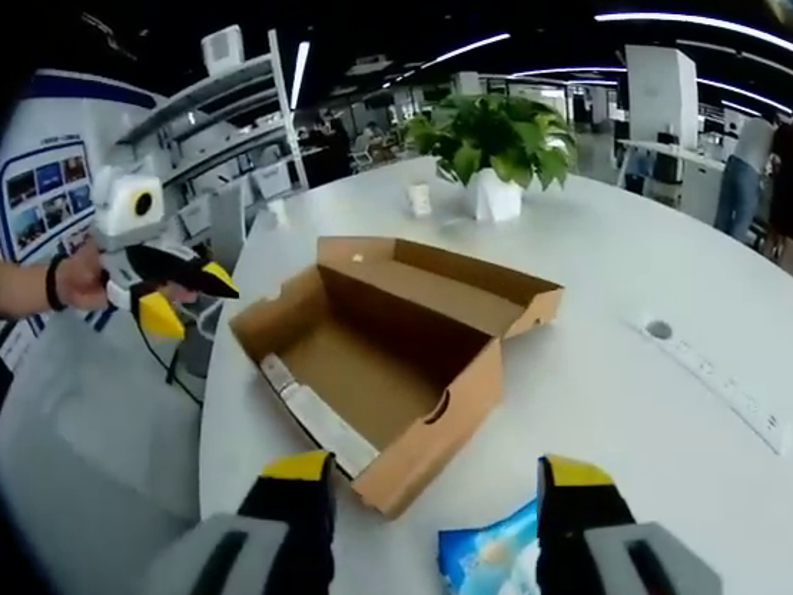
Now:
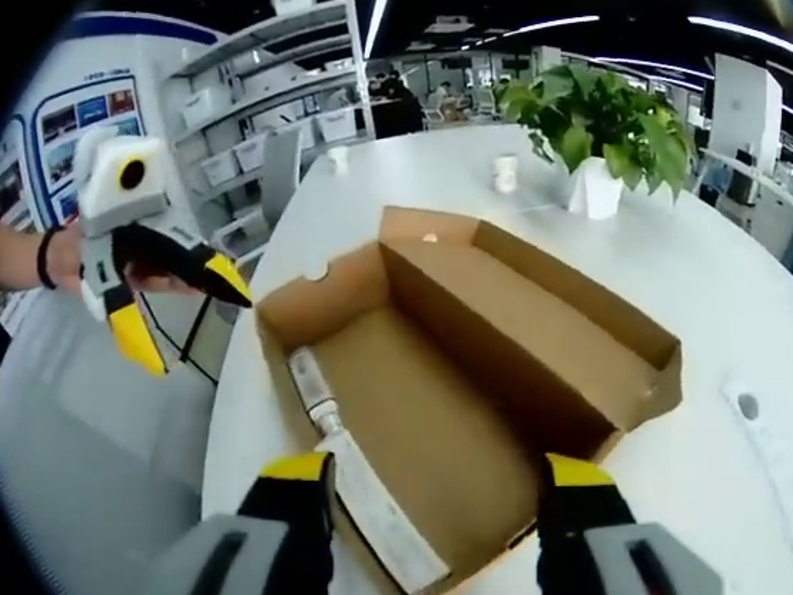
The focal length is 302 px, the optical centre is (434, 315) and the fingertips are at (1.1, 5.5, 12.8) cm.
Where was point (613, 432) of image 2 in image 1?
[489, 339]
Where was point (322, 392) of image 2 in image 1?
[288, 378]
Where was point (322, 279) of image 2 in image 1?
[278, 299]
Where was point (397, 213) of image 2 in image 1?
[328, 241]
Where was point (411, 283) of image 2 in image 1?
[347, 291]
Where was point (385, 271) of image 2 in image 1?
[324, 286]
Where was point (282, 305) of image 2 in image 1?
[249, 321]
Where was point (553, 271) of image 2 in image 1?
[458, 264]
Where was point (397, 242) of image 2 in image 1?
[331, 262]
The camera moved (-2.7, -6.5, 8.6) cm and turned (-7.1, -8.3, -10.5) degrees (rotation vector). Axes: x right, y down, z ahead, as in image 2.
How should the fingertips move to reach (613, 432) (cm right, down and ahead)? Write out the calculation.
Same point in image 1: (489, 339)
Lens distortion: too large to triangulate
Depth ≈ 14.1 cm
Right of the camera ≈ 10.2 cm
Down from the camera ≈ 6.7 cm
Offset = (right, down, depth) - fingertips = (10.2, 6.7, 14.1) - (1.1, 5.5, 12.8) = (9.1, 1.2, 1.3) cm
Between the fingers? no
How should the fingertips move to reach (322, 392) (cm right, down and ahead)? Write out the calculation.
Same point in image 1: (288, 378)
Lens distortion: noticeable, but triangulation still works here
Without the rotation = (288, 378) rotated by (7.1, 8.3, 10.5) degrees = (335, 316)
Parallax in y = 316 - 392 = -76 px
Pixels from centre = 316 - 315 = 1 px
Depth = (focal length · move down - pixels from centre · move ahead) / parallax = (302 · (-6.5) - 1 · 8.6) / (-76) = (-1963 - 8.6) / (-76) = -1971.6 / (-76) = 25.9 cm
Right of the camera ≈ -10.3 cm
Down from the camera ≈ 7.1 cm
Offset = (right, down, depth) - fingertips = (-10.3, 7.1, 25.9) - (1.1, 5.5, 12.8) = (-11.4, 1.6, 13.1) cm
Between the fingers? no
